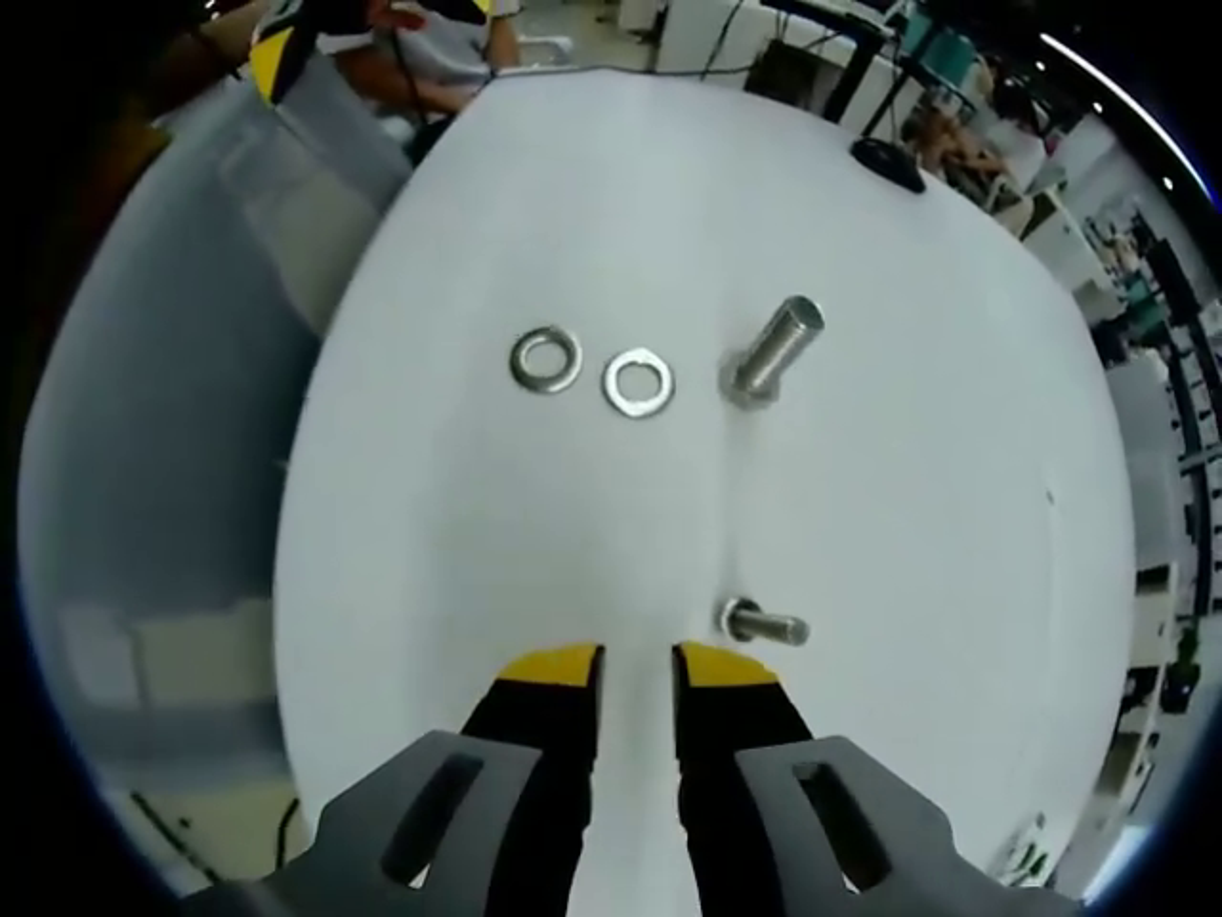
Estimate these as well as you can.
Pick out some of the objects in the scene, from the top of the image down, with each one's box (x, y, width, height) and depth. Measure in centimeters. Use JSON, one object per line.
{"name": "silver metal bolt", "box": [722, 296, 103, 113], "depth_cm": 18.0}
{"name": "silver metal washer", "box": [510, 327, 72, 67], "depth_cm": 19.2}
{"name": "silver metal washer", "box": [601, 348, 73, 70], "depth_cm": 18.7}
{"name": "silver metal bolt", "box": [716, 598, 94, 48], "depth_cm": 14.7}

